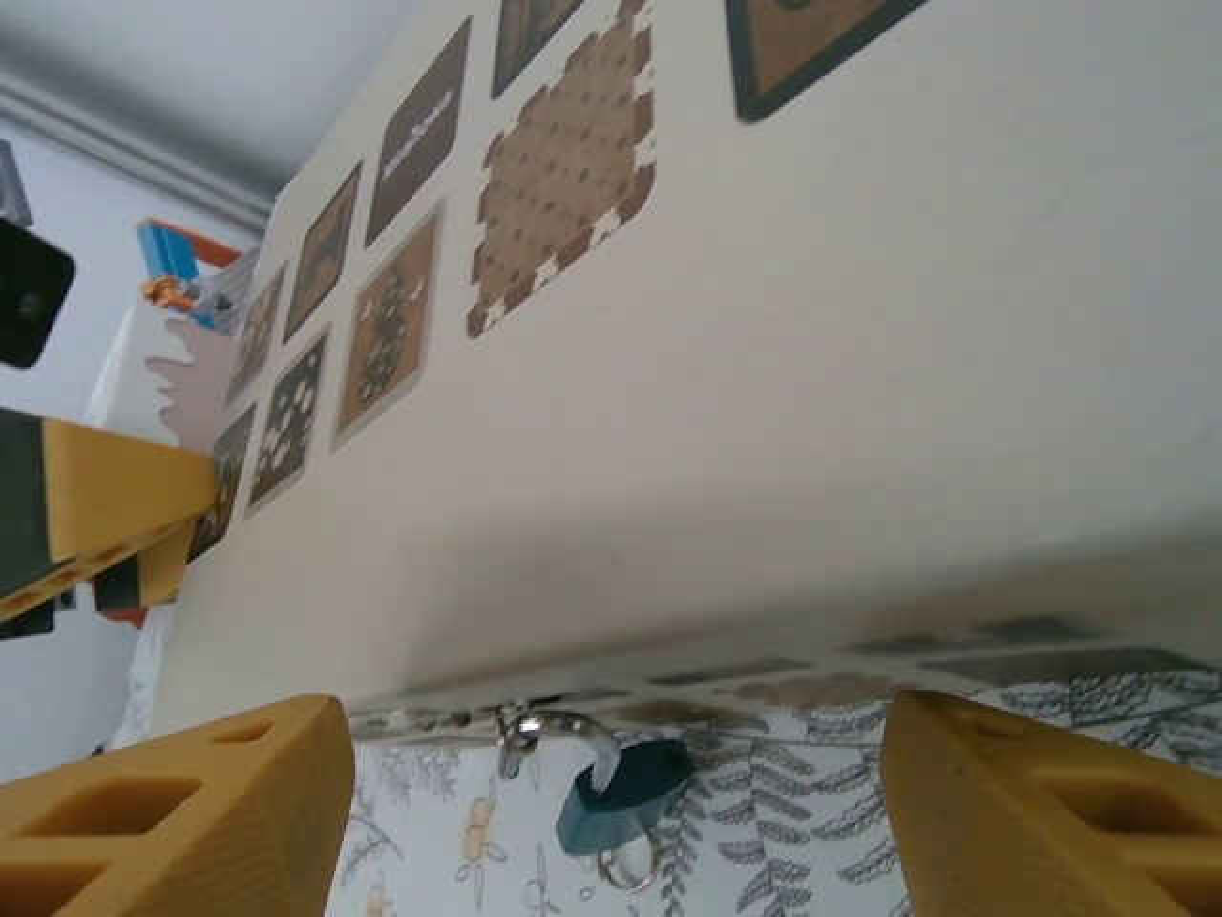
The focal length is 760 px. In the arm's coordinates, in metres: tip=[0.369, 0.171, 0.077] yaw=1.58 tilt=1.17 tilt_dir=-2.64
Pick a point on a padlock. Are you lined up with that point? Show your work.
Padlock: pixel (631, 793)
Where the gripper would land, going straight down: (617, 731)
Gap right in the picture: about -0.048 m
Gap up in the picture: about -0.003 m
Picture right, in the arm's axes = (cos(yaw), sin(yaw)) = (cos(1.58), sin(1.58)) = (-0.009, 1.000)
Picture up, in the arm's axes = (-sin(yaw), cos(yaw)) = (-1.000, -0.009)
Move = gap right * picture right + gap up * picture up = -0.048 * (-0.009, 1.000) + (-0.003) * (-1.000, -0.009) = (0.003, -0.048) m
New position = tip + move = (0.369, 0.171) + (0.003, -0.048) = (0.372, 0.123) m
Distance to move = sqrt(0.003^2 + (-0.048)^2) = 0.048 m
Lined up (within 0.02 m)? 0.048 >= 0.02, so no
